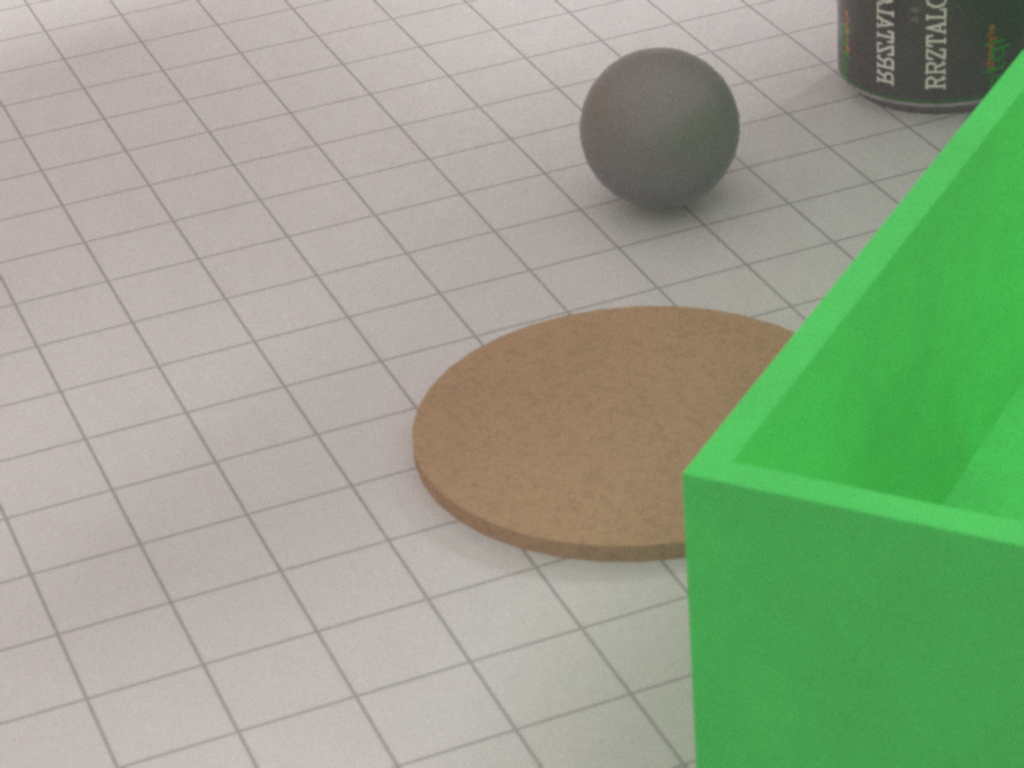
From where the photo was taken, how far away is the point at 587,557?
0.54 meters

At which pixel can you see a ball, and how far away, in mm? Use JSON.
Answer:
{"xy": [659, 127], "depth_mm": 646}

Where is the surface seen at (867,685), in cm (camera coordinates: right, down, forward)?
(5.7, 4.9, 43.3)

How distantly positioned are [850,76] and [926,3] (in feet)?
0.12

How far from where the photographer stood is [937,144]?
69.2cm

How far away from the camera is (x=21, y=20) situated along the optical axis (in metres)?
0.81

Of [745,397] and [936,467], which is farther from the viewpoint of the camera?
[936,467]

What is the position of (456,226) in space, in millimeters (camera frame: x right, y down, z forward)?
(-14, -39, 672)

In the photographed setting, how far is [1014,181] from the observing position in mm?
549

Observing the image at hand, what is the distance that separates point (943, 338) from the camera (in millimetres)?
524

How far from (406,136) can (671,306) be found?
0.418 ft

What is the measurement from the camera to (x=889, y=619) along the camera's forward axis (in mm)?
424

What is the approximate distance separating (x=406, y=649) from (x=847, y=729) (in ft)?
0.36

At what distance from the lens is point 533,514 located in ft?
1.81

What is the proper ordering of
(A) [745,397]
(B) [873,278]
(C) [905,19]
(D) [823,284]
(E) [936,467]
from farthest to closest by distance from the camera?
(C) [905,19]
(D) [823,284]
(E) [936,467]
(B) [873,278]
(A) [745,397]

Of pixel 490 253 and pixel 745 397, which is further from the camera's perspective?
pixel 490 253

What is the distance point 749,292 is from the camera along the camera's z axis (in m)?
0.63

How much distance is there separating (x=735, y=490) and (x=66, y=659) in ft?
0.53
